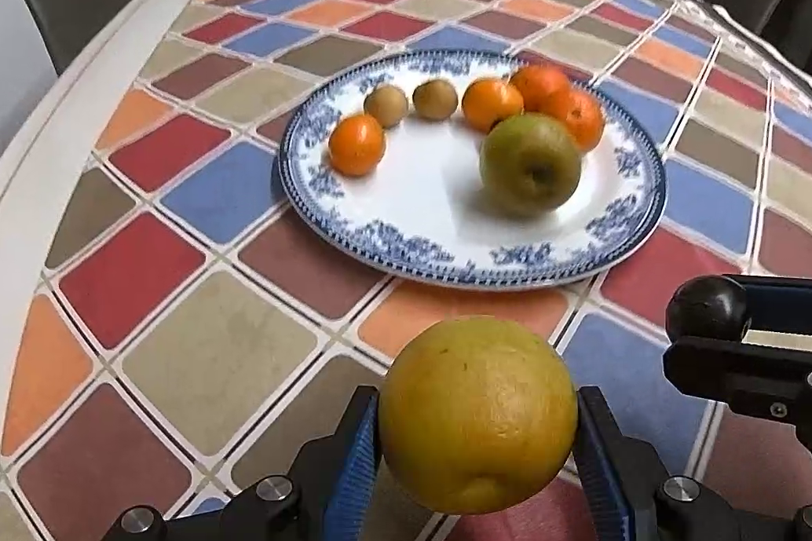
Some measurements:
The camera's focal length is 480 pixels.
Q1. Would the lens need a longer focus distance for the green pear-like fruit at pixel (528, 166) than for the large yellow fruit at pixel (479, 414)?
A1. Yes

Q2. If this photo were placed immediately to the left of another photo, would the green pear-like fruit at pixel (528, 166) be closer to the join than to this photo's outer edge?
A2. Yes

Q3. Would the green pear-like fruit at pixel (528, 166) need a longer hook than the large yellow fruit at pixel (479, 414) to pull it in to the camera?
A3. Yes

